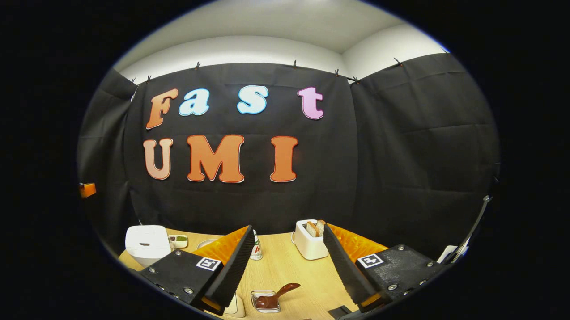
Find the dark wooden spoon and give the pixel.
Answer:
(270, 299)

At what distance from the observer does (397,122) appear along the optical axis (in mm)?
657

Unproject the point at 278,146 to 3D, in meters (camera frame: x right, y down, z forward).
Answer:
(-0.036, -0.089, 0.845)

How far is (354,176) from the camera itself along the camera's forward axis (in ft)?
3.131

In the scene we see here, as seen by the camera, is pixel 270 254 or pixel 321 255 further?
pixel 270 254

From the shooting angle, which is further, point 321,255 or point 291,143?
point 291,143

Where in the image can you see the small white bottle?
[255,247]

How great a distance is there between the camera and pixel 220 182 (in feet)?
2.527

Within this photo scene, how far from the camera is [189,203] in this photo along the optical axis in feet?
2.375

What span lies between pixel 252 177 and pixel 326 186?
0.490 metres

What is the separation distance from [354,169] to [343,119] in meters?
0.422

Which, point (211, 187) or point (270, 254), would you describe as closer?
point (270, 254)

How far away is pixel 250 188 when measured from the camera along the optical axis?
81.1 centimetres

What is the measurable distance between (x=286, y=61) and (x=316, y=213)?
4.479ft

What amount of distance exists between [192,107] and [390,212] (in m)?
1.445

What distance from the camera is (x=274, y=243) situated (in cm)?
65.2

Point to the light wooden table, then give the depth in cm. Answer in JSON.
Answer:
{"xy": [285, 267], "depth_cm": 44.0}

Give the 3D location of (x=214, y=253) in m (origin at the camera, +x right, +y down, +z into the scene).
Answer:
(-0.057, 0.083, 0.079)

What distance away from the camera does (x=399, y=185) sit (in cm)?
61.7

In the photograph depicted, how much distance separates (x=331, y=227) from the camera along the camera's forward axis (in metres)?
0.135
